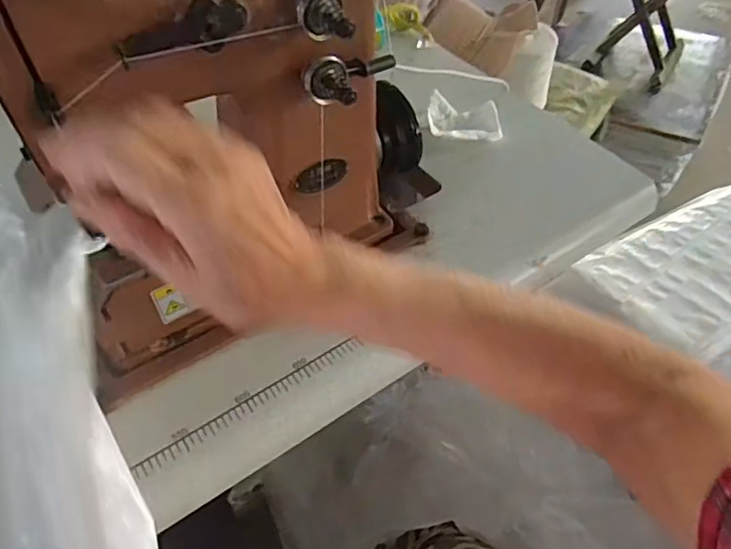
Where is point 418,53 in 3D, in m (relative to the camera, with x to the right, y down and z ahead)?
(0.076, -0.314, 0.793)

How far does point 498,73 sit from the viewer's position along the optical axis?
1113 millimetres

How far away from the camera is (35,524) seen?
0.326 metres

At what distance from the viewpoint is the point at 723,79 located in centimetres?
168.5

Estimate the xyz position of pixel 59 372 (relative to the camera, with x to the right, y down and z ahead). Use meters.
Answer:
(-0.189, 0.061, 0.359)

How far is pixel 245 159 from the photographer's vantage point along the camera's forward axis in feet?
0.937

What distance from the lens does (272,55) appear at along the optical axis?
379 mm

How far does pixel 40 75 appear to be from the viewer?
12.38 inches

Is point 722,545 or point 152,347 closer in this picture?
point 722,545

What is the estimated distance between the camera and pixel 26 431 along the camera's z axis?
342mm

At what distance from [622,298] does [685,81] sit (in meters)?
1.215

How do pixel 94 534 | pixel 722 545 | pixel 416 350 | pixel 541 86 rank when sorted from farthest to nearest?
pixel 541 86
pixel 94 534
pixel 416 350
pixel 722 545

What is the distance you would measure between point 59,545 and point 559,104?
122.7cm

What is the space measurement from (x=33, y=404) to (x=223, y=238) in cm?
18.7

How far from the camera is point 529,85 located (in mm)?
1135

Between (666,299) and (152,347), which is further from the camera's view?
(666,299)

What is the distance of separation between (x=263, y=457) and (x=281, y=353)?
8.6 cm

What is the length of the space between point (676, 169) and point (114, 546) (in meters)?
1.697

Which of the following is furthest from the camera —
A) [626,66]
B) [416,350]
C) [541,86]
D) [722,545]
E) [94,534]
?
[626,66]

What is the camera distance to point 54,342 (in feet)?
1.191

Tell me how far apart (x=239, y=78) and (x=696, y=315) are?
0.664 metres

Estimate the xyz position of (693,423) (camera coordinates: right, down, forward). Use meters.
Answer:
(0.158, 0.072, 0.260)

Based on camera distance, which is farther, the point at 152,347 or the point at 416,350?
the point at 152,347
